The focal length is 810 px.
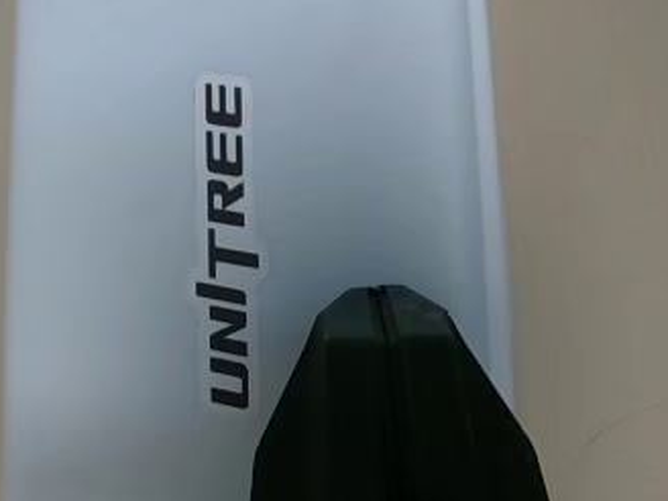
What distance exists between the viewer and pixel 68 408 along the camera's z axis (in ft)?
0.438

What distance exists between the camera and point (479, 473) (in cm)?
8.0

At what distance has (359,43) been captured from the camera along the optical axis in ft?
0.475

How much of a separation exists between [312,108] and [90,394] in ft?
0.204

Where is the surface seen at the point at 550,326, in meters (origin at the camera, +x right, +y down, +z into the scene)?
(0.034, 0.012, 0.126)

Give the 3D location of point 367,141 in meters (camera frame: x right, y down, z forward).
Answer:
(0.006, -0.019, 0.139)

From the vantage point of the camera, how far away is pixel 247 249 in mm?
137

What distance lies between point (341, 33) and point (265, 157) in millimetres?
27

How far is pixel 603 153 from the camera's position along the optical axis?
0.130 metres

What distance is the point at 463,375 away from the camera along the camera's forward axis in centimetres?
9.0

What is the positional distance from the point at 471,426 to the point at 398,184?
0.194 ft

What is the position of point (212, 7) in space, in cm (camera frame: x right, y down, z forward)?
(-2.2, -4.4, 14.7)

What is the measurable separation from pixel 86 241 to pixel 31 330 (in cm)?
1.8

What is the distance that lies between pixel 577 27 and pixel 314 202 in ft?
0.172

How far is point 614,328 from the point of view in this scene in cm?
12.5

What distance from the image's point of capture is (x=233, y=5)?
14.8 cm

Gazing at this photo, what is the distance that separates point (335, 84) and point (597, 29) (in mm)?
45

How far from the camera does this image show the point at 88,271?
0.139 m
